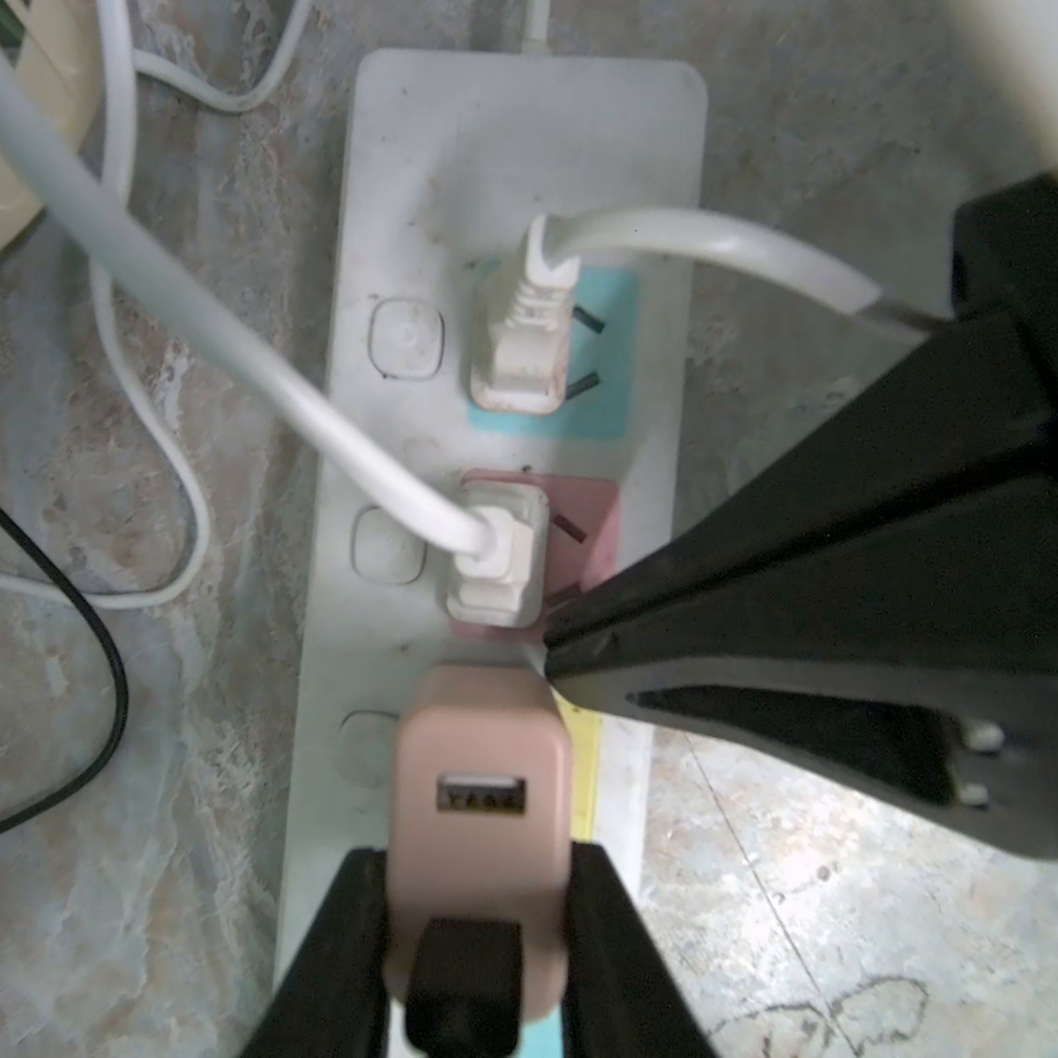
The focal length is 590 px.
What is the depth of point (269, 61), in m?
0.15
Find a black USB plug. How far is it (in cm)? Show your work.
Location: (464, 988)
Edge pixels: (409, 986), (521, 990)
Size in the image = sqrt((521 - 409)^2 + (990 - 986)^2) = 112 px
Real size ≈ 1.3 cm
Depth = focal length * real size / size in the image = 590 * 1.3 / 112 = 6.8 cm
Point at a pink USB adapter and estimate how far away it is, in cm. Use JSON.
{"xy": [484, 758], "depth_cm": 8.2}
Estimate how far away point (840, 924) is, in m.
0.15
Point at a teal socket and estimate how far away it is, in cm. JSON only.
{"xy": [599, 402], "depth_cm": 12.3}
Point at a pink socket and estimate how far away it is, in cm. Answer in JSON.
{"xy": [591, 513], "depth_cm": 12.3}
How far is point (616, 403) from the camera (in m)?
0.12
